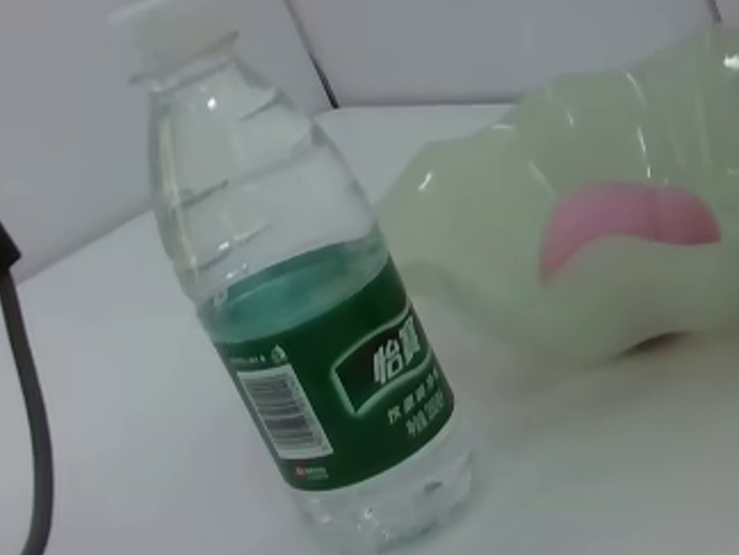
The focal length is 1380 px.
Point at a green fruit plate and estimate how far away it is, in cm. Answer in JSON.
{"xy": [473, 222], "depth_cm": 56.8}
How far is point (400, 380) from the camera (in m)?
0.407
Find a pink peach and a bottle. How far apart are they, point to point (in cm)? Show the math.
Pink peach: pixel (632, 231), depth ≈ 46.0 cm
Bottle: pixel (315, 348), depth ≈ 39.4 cm
Difference across the image ≈ 10.3 cm
Depth difference = 46.0 - 39.4 = 6.6 cm
Straight-line distance = √(difference across the image² + depth difference²) = √(10.3² + 6.6²) = 12.2 cm
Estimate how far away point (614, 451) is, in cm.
42.5
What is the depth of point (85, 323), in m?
0.749
